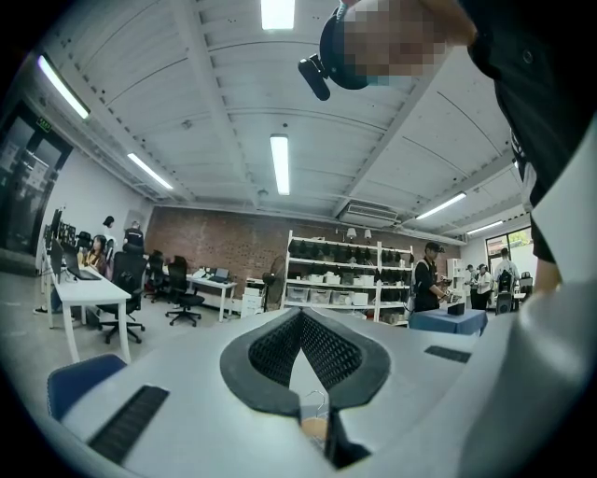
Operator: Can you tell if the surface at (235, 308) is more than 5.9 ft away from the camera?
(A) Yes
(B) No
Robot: A
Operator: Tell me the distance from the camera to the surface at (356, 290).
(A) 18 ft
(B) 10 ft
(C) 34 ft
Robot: B
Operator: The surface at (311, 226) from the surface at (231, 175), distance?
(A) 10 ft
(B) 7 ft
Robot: B
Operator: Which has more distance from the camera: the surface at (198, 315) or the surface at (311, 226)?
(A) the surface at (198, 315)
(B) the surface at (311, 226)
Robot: B
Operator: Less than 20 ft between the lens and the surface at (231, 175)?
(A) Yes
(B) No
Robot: A
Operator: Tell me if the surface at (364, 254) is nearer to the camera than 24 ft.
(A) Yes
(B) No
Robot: A
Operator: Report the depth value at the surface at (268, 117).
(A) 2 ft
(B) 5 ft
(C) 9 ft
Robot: B
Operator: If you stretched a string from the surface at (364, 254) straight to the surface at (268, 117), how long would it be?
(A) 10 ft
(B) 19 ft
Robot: A
